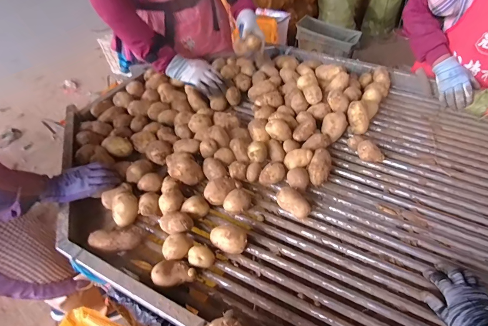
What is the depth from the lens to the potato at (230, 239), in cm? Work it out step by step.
Edges: (209, 239), (247, 239)
Physical span across the line of sight ≈ 8.0 cm
Span in the image = 247 - 209 = 38 px
Focal length ≈ 290 px
Distance from the camera = focal length · physical span / span in the image = 290 · 8.0 / 38 = 61.1 cm
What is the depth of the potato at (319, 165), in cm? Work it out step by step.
Edges: (326, 149), (313, 185)
Physical span across the line of sight ≈ 9.7 cm
Span in the image = √((326 - 313)² + (185 - 149)²) = 38 px
Distance from the camera = focal length · physical span / span in the image = 290 · 9.7 / 38 = 74.0 cm
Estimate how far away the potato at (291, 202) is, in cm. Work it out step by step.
Edges: (278, 191), (309, 214)
Physical span across the line of sight ≈ 9.0 cm
Span in the image = √((309 - 278)² + (214 - 191)²) = 39 px
Distance from the camera = focal length · physical span / span in the image = 290 · 9.0 / 39 = 66.9 cm
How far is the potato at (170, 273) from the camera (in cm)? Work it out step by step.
Edges: (150, 273), (195, 273)
Physical span across the line of sight ≈ 9.2 cm
Span in the image = 195 - 150 = 45 px
Distance from the camera = focal length · physical span / span in the image = 290 · 9.2 / 45 = 59.3 cm
